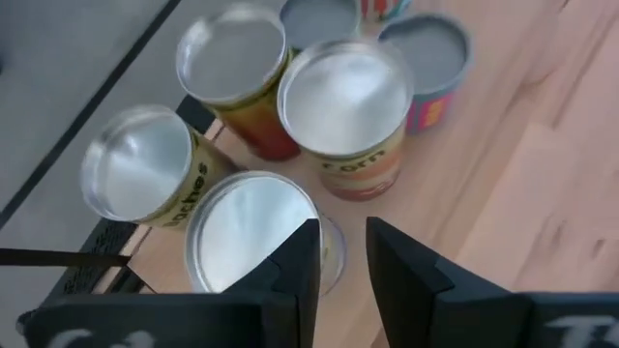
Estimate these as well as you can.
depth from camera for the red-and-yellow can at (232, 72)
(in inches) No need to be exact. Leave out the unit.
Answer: 7
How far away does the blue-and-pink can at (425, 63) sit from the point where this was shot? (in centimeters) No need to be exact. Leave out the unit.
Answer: 20
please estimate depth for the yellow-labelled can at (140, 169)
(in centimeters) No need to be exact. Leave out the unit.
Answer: 17
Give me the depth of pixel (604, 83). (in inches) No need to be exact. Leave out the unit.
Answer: 10
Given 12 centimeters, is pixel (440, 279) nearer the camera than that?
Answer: yes
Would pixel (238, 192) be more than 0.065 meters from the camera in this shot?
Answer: yes
